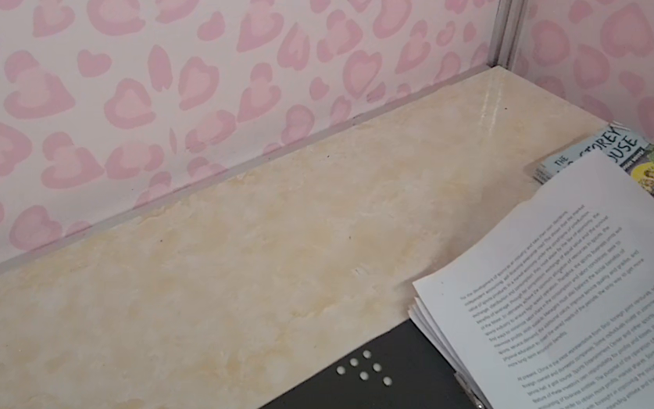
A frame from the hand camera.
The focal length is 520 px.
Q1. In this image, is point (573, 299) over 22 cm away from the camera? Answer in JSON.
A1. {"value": true}

